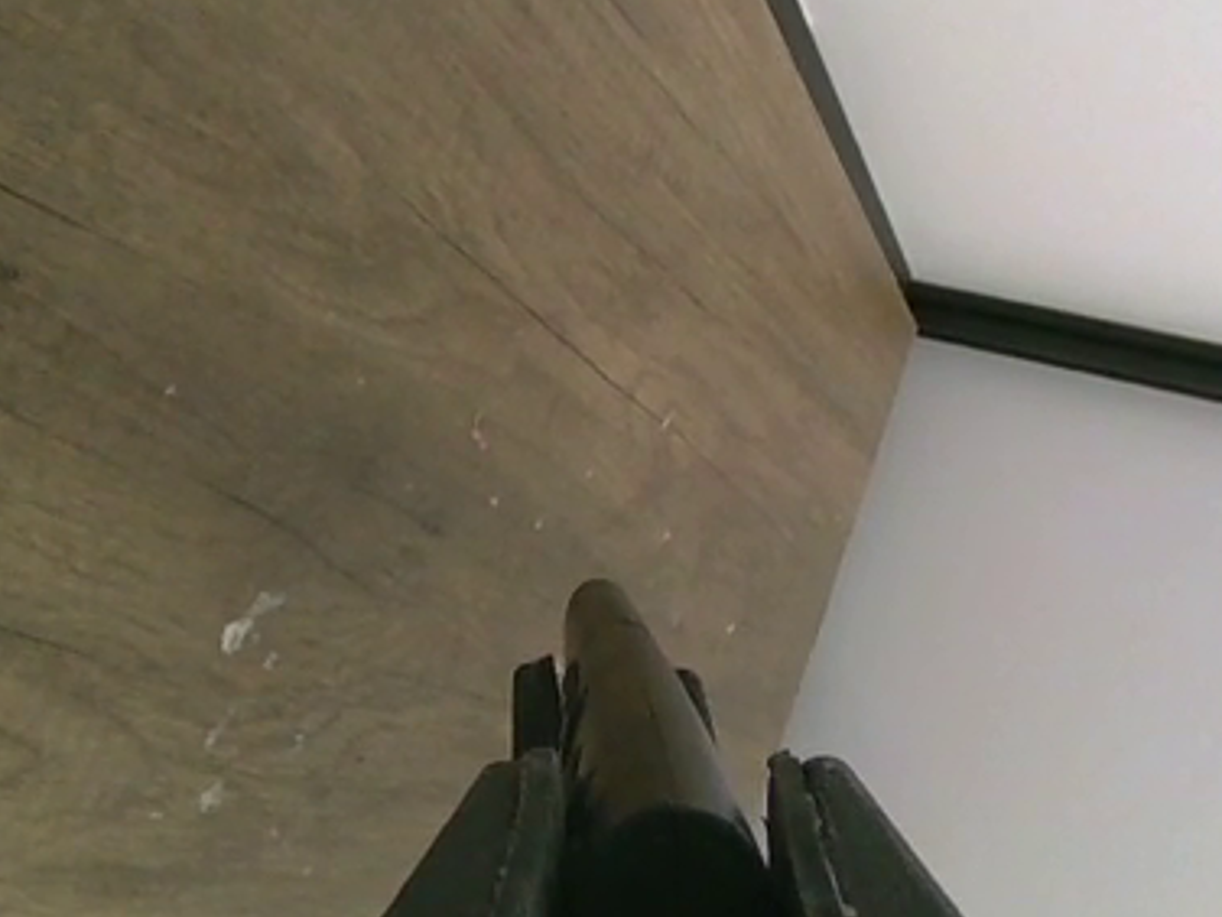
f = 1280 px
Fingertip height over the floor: 18.2 cm.
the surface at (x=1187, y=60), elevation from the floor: 15.3 cm.
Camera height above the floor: 21.4 cm.
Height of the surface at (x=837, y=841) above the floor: 19.7 cm.
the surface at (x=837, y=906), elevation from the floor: 20.0 cm.
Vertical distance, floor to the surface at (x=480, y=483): 0.0 cm.
